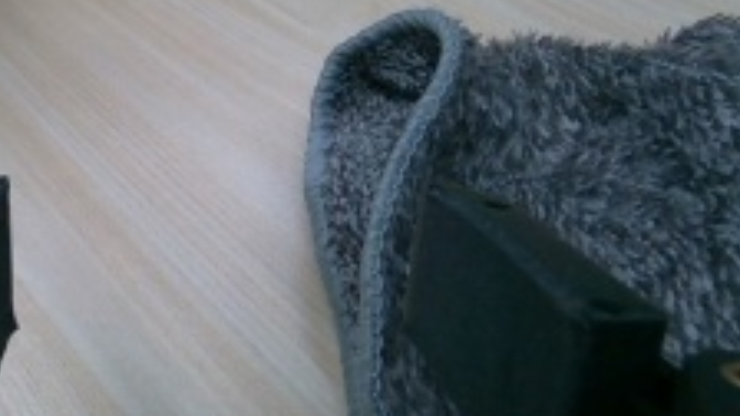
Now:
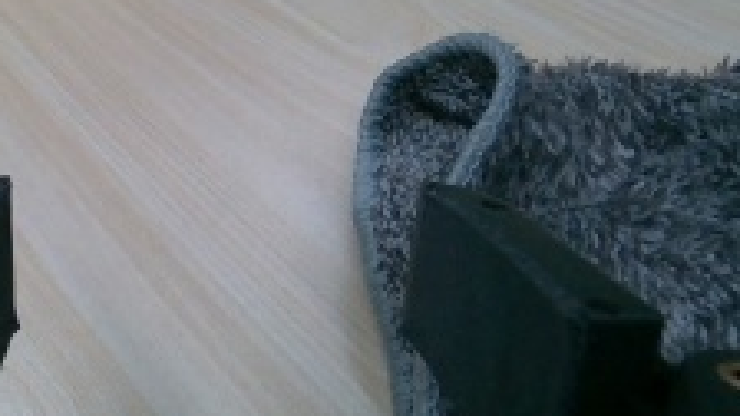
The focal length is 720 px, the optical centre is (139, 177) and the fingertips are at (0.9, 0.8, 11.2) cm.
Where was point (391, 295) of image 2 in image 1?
[341, 270]
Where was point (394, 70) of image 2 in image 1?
[344, 48]
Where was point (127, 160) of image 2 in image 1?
[83, 145]
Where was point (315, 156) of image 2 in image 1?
[268, 135]
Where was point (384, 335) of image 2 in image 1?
[335, 310]
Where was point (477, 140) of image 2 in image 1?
[421, 113]
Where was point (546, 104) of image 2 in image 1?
[491, 77]
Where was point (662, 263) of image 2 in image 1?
[604, 231]
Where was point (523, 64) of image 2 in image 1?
[467, 38]
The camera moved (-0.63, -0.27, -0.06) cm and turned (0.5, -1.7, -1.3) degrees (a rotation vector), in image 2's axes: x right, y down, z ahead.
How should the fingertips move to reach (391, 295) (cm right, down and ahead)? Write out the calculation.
Match in image 1: (341, 270)
Lens distortion: small
Corrected for the turn = (341, 270) rotated by (-0.5, 1.7, 1.3) degrees = (362, 282)
Shift in x = 362 - 391 = -29 px
Pixels from centre = 362 - 139 = 223 px
Depth = (focal length · move right - pixels from centre · move ahead) / shift = (720 · (-0.63) - 223 · (-0.06)) / (-29) = (-453.6 - (-13.38)) / (-29) = -440.22 / (-29) = 15.2 cm
Right of the camera = (x - centre x) · depth / focal length = (391 - 139) · 15.2 / 720 = 5.3 cm
Down from the camera = (y - centre y) · depth / focal length = (295 - 177) · 15.2 / 720 = 2.5 cm
Offset = (right, down, depth) - fingertips = (5.3, 2.5, 15.2) - (0.9, 0.8, 11.2) = (4.4, 1.7, 4.0) cm
Would the fingertips close on that exact spot? no
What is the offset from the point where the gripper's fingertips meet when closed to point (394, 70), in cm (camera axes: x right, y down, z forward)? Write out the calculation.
Match in image 1: (344, 48)
Lens distortion: small
Corrected for the turn = (344, 48) rotated by (-0.5, 1.7, 1.3) degrees = (370, 58)
Shift in x = 370 - 394 = -24 px
Pixels from centre = 370 - 139 = 231 px
Depth = (focal length · move right - pixels from centre · move ahead) / shift = (720 · (-0.63) - 231 · (-0.06)) / (-24) = (-453.6 - (-13.86)) / (-24) = -439.74 / (-24) = 18.3 cm
Right of the camera = (x - centre x) · depth / focal length = (394 - 139) · 18.3 / 720 = 6.5 cm
Down from the camera = (y - centre y) · depth / focal length = (70 - 177) · 18.3 / 720 = -2.7 cm
Offset = (right, down, depth) - fingertips = (6.5, -2.7, 18.3) - (0.9, 0.8, 11.2) = (5.6, -3.5, 7.1) cm
Would the fingertips close on that exact spot? no
